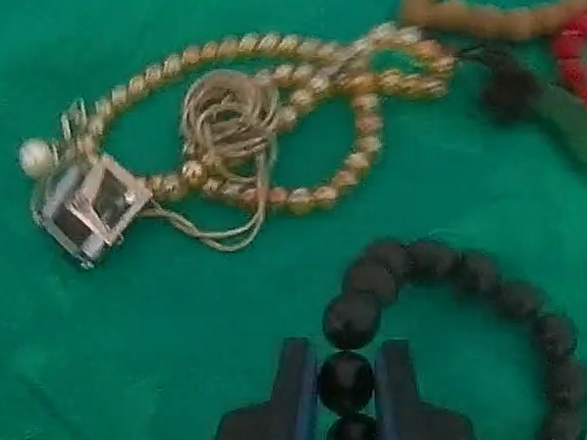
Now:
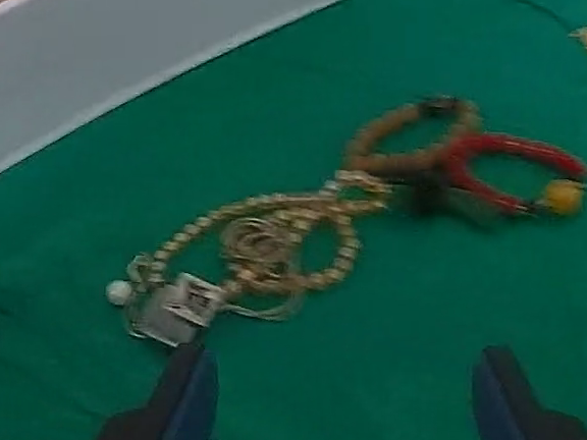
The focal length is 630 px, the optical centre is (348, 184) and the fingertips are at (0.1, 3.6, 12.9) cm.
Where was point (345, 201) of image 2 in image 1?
[381, 70]
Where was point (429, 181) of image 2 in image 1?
[520, 67]
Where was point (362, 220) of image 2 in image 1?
[398, 108]
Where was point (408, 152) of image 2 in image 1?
[503, 7]
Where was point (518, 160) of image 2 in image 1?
out of view
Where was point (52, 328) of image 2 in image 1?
out of view
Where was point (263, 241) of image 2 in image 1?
[231, 120]
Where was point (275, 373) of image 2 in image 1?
[196, 334]
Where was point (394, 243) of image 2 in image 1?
[438, 158]
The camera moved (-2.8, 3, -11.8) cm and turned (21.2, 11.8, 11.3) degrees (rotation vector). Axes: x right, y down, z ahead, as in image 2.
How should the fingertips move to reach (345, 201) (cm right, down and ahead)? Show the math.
Same point in image 1: (381, 70)
Lens distortion: small
Without the rotation = (381, 70) rotated by (-21.2, -11.8, -11.3) degrees = (250, 314)
Parallax in y = 314 - 201 = 113 px
Pixels from centre = 314 - 184 = 130 px
Depth = (focal length * move down - pixels from centre * move ahead) / parallax = (630 * 3 - 130 * (-11.8)) / 113 = (1890 - (-1534)) / 113 = 3424 / 113 = 30.3 cm
Right of the camera = (x - centre x) * depth / focal length = (345 - 348) * 30.3 / 630 = -0.1 cm
Down from the camera = (y - centre y) * depth / focal length = (201 - 184) * 30.3 / 630 = 0.8 cm
Offset = (right, down, depth) - fingertips = (-0.1, 0.8, 30.3) - (0.1, 3.6, 12.9) = (-0.2, -2.8, 17.4) cm
Would closing now pinch that exact spot? no
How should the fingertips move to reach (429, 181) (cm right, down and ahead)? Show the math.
Same point in image 1: (520, 67)
Lens distortion: small
Without the rotation = (520, 67) rotated by (-21.2, -11.8, -11.3) degrees = (383, 284)
Parallax in y = 284 - 181 = 103 px
Pixels from centre = 284 - 184 = 100 px
Depth = (focal length * move down - pixels from centre * move ahead) / parallax = (630 * 3 - 100 * (-11.8)) / 103 = (1890 - (-1180)) / 103 = 3070 / 103 = 29.8 cm
Right of the camera = (x - centre x) * depth / focal length = (429 - 348) * 29.8 / 630 = 3.8 cm
Down from the camera = (y - centre y) * depth / focal length = (181 - 184) * 29.8 / 630 = -0.1 cm
Offset = (right, down, depth) - fingertips = (3.8, -0.1, 29.8) - (0.1, 3.6, 12.9) = (3.7, -3.7, 16.9) cm
Would closing now pinch that exact spot? no
